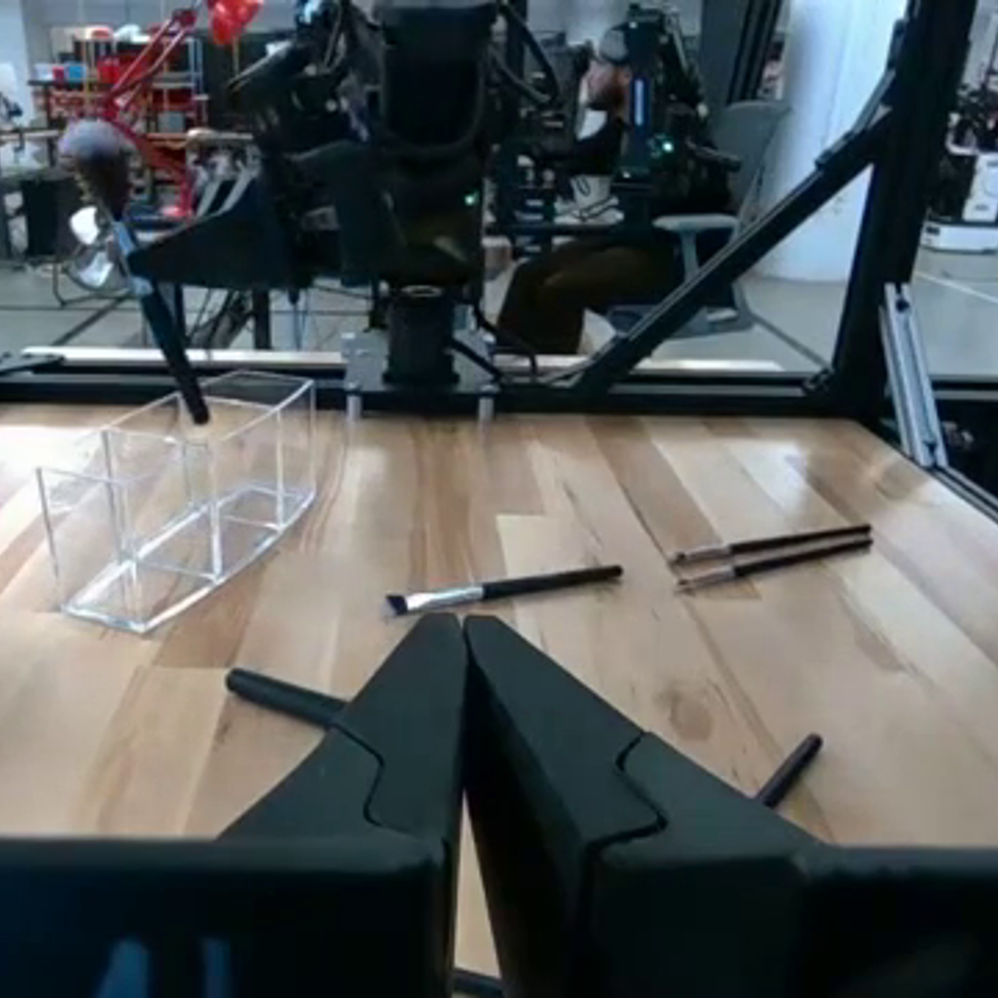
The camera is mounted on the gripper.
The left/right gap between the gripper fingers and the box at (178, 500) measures 13.7 cm to the left.
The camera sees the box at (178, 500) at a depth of 53.0 cm.
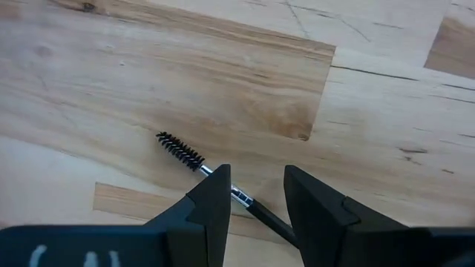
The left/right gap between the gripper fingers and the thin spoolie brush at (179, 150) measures 3.8 cm to the left.
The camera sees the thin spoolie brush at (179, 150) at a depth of 11.3 cm.
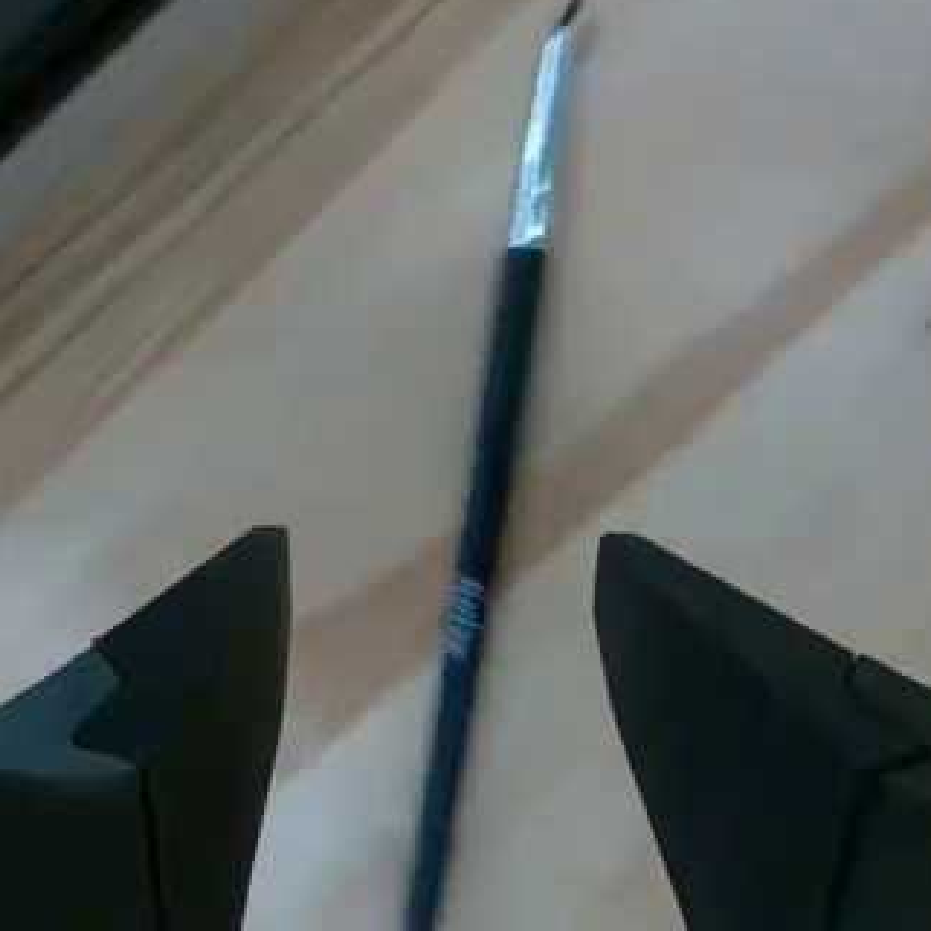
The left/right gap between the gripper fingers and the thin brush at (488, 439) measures 0.6 cm to the right.
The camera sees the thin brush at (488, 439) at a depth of 13.2 cm.
